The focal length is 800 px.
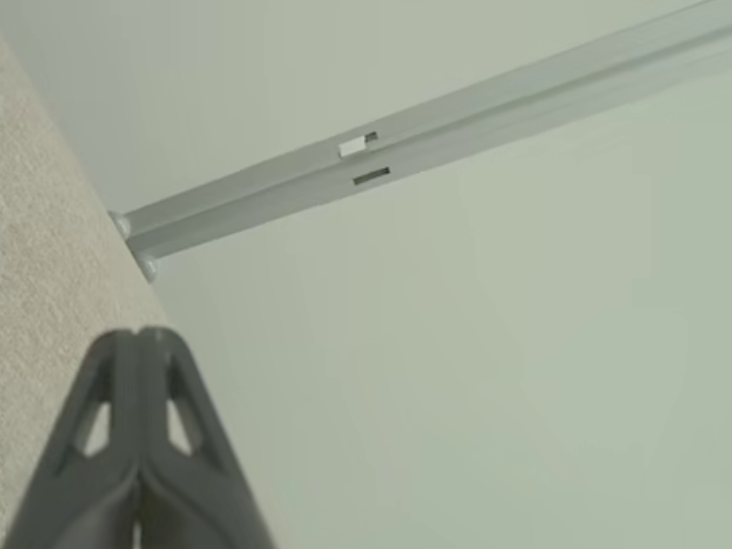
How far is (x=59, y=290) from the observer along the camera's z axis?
0.320m

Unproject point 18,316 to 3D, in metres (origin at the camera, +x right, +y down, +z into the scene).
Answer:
(-0.127, 0.016, 0.279)

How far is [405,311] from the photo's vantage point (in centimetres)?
86.9

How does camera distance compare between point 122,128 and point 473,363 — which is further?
point 473,363

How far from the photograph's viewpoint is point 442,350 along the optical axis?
90.6 cm

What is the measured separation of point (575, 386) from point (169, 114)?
1.728ft

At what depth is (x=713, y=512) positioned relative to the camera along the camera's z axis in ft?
3.606

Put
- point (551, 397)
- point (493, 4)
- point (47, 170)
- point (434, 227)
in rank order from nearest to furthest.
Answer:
point (47, 170) → point (493, 4) → point (434, 227) → point (551, 397)

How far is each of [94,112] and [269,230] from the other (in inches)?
8.11

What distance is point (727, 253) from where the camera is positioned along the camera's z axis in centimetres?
84.7

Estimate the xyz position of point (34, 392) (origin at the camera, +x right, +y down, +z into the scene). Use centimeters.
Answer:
(-11.9, 4.4, 27.4)

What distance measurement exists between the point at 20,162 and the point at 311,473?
2.513 ft

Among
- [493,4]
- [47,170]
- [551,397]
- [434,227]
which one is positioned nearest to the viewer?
[47,170]

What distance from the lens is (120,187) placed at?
2.476 feet

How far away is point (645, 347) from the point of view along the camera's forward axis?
91.7 centimetres

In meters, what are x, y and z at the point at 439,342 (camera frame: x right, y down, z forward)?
(0.074, 0.073, 0.897)

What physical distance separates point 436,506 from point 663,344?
34.1 centimetres

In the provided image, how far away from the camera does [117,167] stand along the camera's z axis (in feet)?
2.436

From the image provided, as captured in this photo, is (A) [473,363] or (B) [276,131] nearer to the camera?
(B) [276,131]

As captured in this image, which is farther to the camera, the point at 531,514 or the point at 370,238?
the point at 531,514

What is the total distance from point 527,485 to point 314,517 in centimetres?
26.3

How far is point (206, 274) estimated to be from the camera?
0.823 metres

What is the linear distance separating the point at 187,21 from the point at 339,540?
0.747 m
